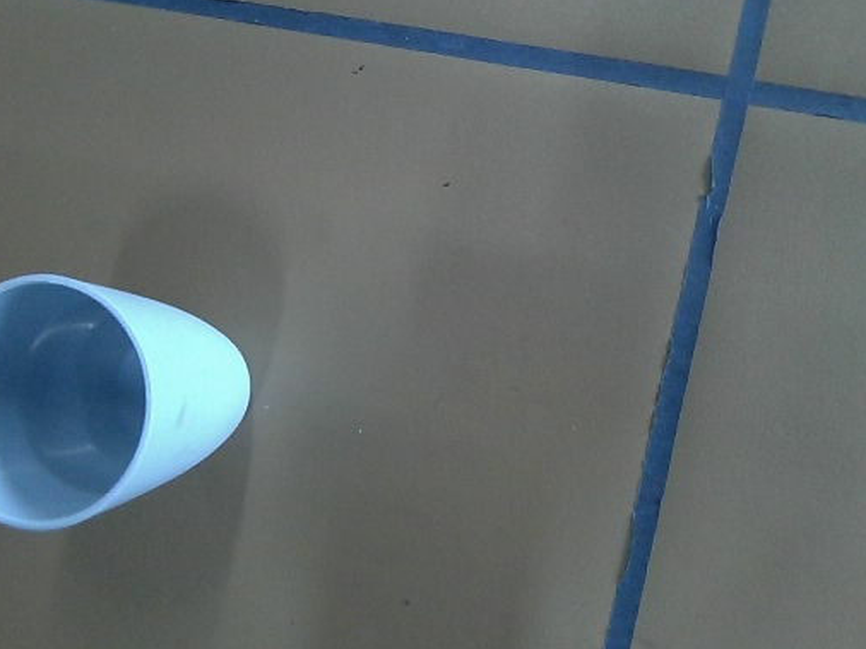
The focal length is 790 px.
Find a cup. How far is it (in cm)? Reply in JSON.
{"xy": [79, 394], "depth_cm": 31.7}
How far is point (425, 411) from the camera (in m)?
0.331
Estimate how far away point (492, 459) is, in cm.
32.6
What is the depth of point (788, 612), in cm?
30.7
